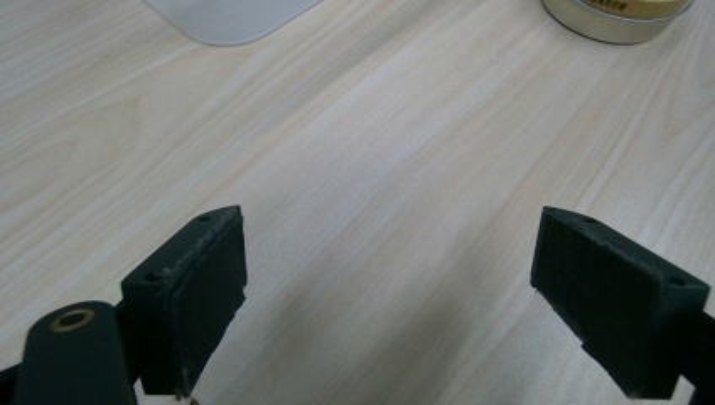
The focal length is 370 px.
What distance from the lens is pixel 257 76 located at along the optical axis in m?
0.169

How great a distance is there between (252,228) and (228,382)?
52mm

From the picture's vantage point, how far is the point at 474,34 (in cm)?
18.5

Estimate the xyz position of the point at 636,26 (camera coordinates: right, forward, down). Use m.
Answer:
(0.132, 0.172, -0.084)

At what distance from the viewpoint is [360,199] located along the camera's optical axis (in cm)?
14.3

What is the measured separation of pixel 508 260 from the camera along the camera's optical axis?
0.134m

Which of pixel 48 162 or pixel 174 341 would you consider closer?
pixel 174 341

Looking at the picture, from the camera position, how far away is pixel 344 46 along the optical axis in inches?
7.03

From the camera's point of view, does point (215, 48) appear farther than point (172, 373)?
Yes

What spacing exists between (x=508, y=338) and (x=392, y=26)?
0.503ft

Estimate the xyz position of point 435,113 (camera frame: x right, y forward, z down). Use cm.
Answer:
(3.5, 16.2, -3.9)

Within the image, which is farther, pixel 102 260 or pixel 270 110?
pixel 270 110

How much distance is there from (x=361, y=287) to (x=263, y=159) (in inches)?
2.57

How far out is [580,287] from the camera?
0.261 feet

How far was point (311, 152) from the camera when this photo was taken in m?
0.152

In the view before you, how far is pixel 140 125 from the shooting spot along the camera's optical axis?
155 millimetres

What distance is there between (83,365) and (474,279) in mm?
114

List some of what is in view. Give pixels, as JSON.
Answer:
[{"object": "clear box", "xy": [228, 17]}]
